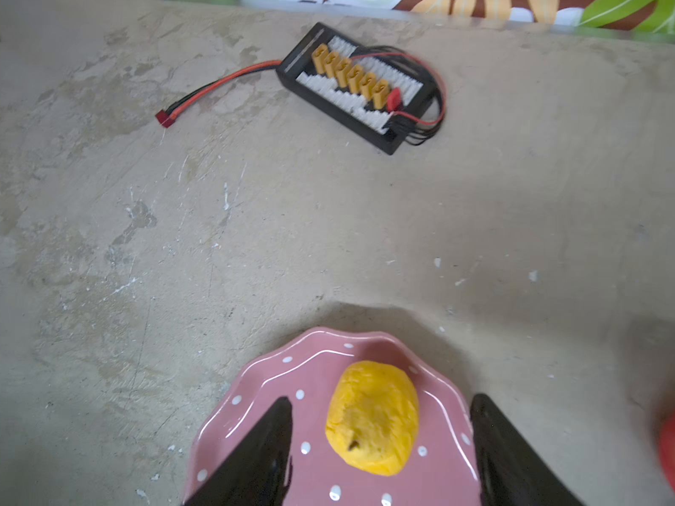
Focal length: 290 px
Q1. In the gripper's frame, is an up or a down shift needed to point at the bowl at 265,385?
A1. down

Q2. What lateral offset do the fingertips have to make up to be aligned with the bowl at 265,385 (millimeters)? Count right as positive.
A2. -82

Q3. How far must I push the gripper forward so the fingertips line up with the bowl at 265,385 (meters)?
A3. 0.078

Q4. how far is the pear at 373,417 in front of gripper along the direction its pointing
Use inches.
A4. 1.3

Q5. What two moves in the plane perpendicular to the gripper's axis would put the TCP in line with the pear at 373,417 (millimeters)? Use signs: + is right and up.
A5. -4, -49

